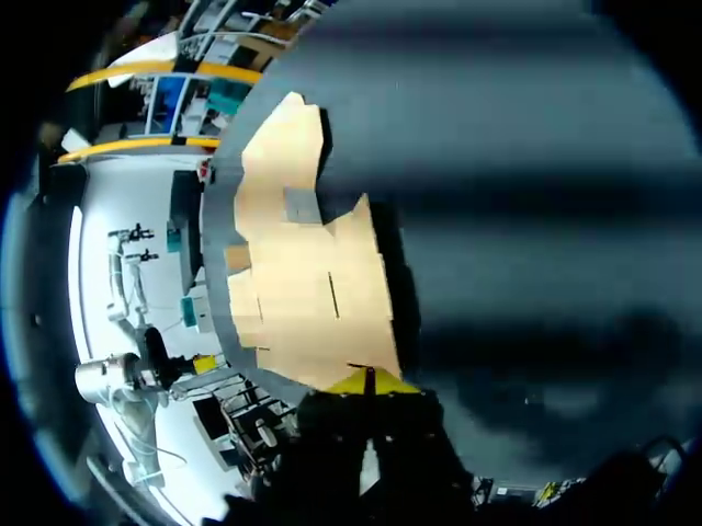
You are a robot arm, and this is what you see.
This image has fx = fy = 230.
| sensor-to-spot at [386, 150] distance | 16.6 cm |
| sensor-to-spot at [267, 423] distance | 177.8 cm |
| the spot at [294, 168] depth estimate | 24.5 cm |
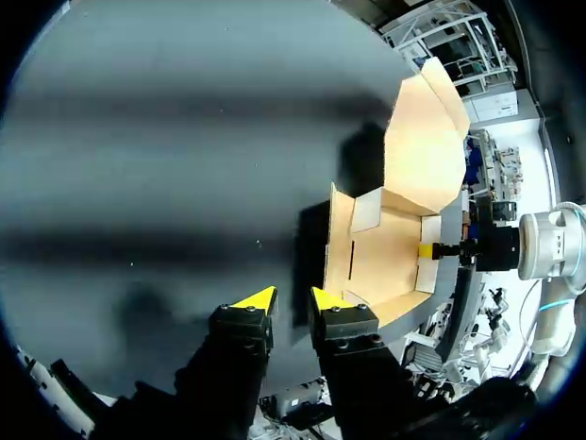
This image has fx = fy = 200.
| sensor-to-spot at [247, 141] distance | 15.3 cm |
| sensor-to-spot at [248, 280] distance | 15.3 cm |
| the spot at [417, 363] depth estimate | 125.9 cm |
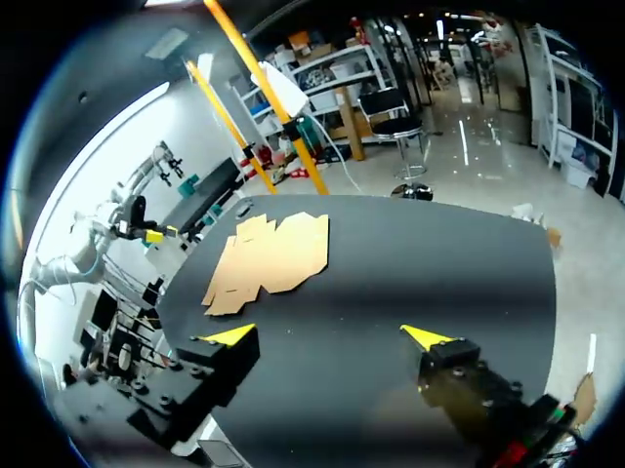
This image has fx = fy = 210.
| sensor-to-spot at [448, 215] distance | 41.1 cm |
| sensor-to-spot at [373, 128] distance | 127.9 cm |
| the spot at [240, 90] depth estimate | 256.1 cm |
